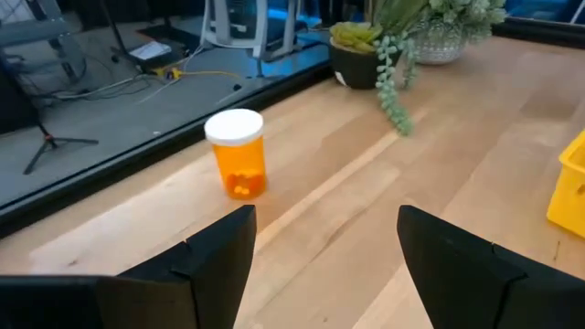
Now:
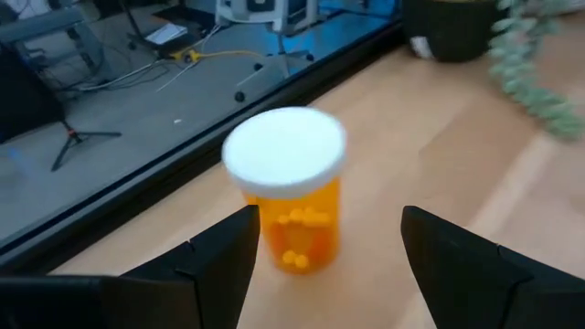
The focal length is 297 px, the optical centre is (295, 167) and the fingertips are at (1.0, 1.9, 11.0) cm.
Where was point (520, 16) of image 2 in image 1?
[389, 65]
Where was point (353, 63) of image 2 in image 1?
[297, 85]
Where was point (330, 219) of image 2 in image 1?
[261, 172]
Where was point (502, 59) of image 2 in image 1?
[382, 88]
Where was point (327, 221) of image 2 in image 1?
[260, 173]
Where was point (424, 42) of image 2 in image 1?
[340, 75]
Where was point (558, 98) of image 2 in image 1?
[405, 112]
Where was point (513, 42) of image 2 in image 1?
[386, 78]
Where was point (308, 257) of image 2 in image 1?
[249, 189]
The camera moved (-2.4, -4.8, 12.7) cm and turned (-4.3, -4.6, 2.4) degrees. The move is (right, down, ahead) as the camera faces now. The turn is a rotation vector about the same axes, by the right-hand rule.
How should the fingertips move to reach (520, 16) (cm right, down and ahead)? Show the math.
Match in image 1: (389, 65)
Lens distortion: small
Corrected for the turn = (389, 65) rotated by (4.3, 4.6, -2.4) degrees = (414, 31)
Parallax in x = 414 − 520 = -106 px
Pixels from centre = 414 − 295 = 119 px
Depth = (focal length × move right − pixels from centre × move ahead) / parallax = (297 × (-2.4) − 119 × 12.7) / (-106) = (-712.8 − 1511.3) / (-106) = -2224.1 / (-106) = 21.0 cm
Right of the camera ≈ 16.2 cm
Down from the camera ≈ -10.8 cm
From the fingertips = (right, down, depth) − fingertips = (16.2, -10.8, 21.0) − (1.0, 1.9, 11.0) = (15.2, -12.7, 10.0) cm
If I closed now, would that point be between the fingertips? no
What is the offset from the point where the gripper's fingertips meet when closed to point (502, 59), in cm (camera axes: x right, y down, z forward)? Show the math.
Match in image 1: (382, 88)
Lens distortion: small
Corrected for the turn = (382, 88) rotated by (4.3, 4.6, -2.4) degrees = (407, 57)
Parallax in x = 407 − 502 = -95 px
Pixels from centre = 407 − 295 = 112 px
Depth = (focal length × move right − pixels from centre × move ahead) / parallax = (297 × (-2.4) − 112 × 12.7) / (-95) = (-712.8 − 1422.4) / (-95) = -2135.2 / (-95) = 22.5 cm
Right of the camera ≈ 15.9 cm
Down from the camera ≈ -8.2 cm
From the fingertips = (right, down, depth) − fingertips = (15.9, -8.2, 22.5) − (1.0, 1.9, 11.0) = (14.9, -10.1, 11.5) cm
If I closed now, would that point be between the fingertips? no
